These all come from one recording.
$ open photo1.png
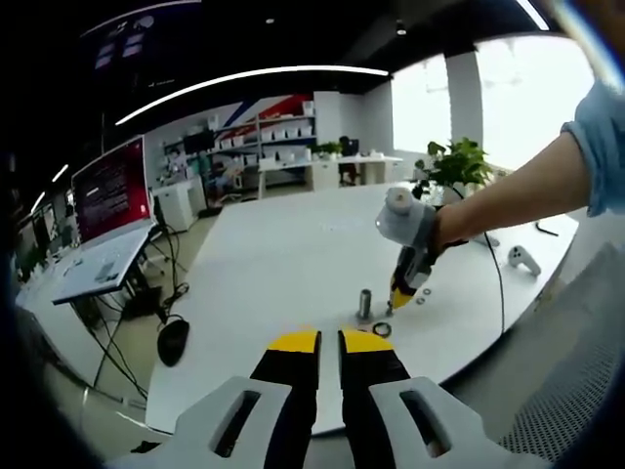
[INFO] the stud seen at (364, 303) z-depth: 13.2 in.
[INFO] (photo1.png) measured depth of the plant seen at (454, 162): 31.8 in.
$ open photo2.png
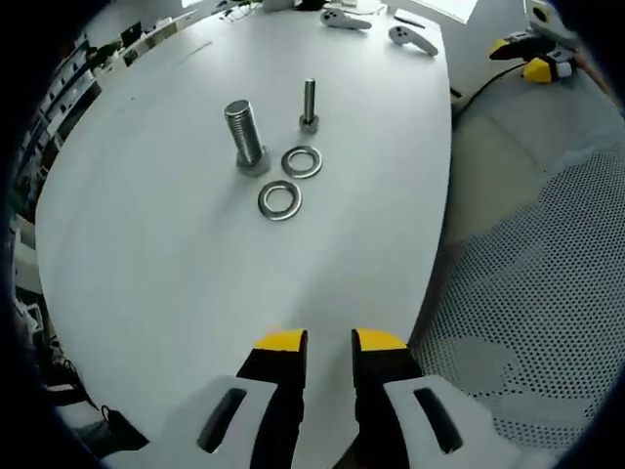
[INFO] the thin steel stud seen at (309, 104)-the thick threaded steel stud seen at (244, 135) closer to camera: The thick threaded steel stud.
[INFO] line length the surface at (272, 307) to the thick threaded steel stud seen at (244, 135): 5.0 in.
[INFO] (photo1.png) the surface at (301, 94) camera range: 192.0 in.
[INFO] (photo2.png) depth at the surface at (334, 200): 6.6 in.
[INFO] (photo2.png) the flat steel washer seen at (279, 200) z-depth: 6.4 in.
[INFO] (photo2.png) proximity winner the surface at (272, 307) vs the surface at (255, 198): The surface at (272, 307).
